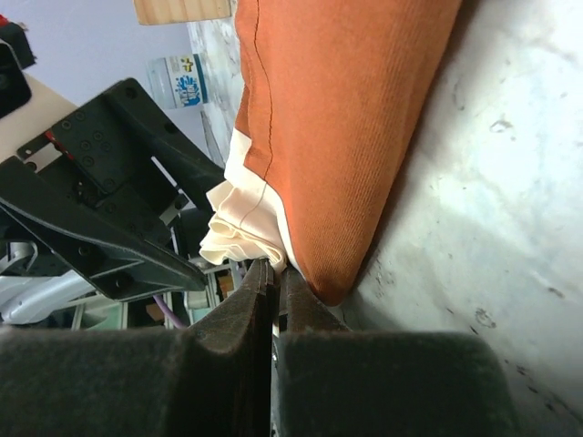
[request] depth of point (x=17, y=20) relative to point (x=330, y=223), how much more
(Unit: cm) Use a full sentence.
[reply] The depth of point (x=17, y=20) minus the depth of point (x=330, y=223) comes out to 41.9 cm.
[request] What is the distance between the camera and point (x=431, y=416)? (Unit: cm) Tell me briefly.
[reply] The camera's distance to point (x=431, y=416) comes out to 2.8 cm.
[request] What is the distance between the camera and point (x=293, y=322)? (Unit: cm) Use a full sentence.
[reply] From the viewpoint of this photo, point (x=293, y=322) is 8.0 cm away.
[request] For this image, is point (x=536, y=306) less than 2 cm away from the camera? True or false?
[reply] false
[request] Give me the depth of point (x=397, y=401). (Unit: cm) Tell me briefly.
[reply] The distance from the camera to point (x=397, y=401) is 2.9 cm.
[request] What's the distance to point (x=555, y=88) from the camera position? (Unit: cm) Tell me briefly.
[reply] Point (x=555, y=88) has a depth from the camera of 3.8 cm.
